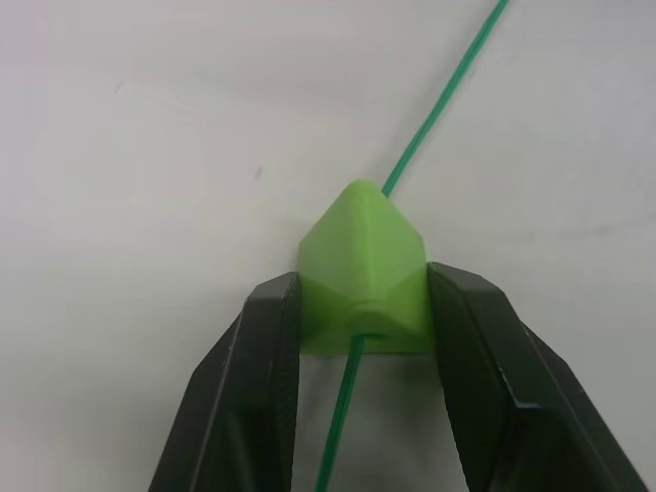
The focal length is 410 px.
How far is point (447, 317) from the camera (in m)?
0.078
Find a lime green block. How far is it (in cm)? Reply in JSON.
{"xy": [365, 273], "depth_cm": 7.9}
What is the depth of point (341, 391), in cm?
9.1
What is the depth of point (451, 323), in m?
0.075
